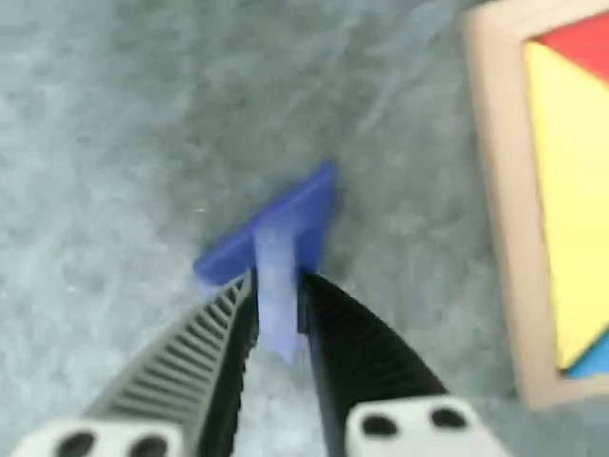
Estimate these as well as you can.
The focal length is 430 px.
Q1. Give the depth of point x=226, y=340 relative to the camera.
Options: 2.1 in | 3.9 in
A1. 3.9 in

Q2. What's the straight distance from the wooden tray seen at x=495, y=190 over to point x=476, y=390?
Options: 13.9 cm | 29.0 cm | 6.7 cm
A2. 6.7 cm

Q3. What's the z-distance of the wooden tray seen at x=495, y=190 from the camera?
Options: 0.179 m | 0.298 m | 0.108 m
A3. 0.108 m

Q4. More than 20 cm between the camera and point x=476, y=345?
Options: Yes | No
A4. No

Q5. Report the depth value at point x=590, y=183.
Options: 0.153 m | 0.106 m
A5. 0.106 m

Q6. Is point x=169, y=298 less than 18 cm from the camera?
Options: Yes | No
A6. Yes

